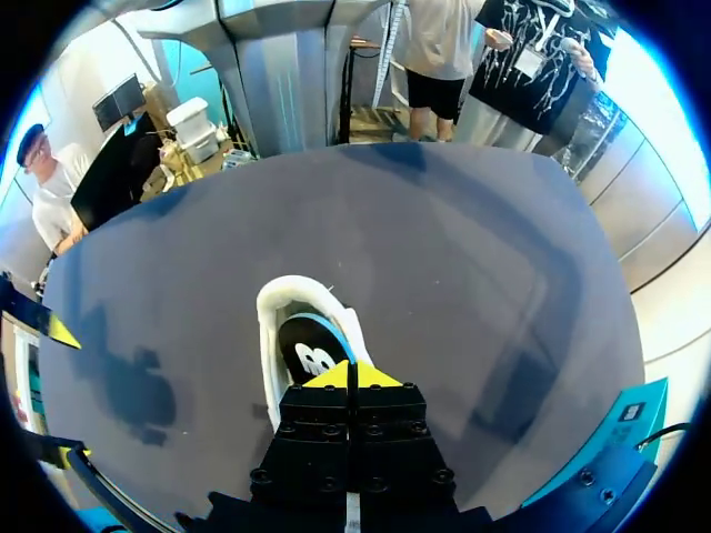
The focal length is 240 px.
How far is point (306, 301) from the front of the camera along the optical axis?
5.34 inches

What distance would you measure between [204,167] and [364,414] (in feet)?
6.60

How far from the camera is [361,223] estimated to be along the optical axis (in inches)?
11.85

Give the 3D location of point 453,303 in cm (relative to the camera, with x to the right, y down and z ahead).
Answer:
(11.8, 3.8, 26.0)

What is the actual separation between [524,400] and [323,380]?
11.09 inches

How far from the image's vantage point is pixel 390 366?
0.23m

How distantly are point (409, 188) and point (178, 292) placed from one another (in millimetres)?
363

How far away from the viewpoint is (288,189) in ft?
1.06

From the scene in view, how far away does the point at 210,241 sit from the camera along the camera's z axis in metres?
0.28

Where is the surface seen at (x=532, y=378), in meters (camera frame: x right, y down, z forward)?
(0.234, 0.139, 0.218)

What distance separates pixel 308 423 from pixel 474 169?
1.532ft

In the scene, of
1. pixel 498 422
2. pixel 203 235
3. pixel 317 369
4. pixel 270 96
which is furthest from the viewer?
pixel 270 96

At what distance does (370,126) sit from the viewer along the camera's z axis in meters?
1.69

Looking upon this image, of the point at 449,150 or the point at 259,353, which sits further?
the point at 449,150

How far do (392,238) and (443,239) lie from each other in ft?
0.24

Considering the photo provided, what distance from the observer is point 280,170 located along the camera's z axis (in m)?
0.34

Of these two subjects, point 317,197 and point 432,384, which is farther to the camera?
point 317,197

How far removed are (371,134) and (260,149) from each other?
126.6 centimetres

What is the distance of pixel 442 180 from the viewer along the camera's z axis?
35.1cm

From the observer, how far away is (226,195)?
0.32 m

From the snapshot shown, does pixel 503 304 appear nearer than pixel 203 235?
Yes

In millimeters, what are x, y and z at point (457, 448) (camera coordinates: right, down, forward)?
(113, 193, 185)

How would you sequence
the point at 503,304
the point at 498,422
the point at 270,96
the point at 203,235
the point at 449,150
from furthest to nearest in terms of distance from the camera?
1. the point at 270,96
2. the point at 449,150
3. the point at 203,235
4. the point at 503,304
5. the point at 498,422
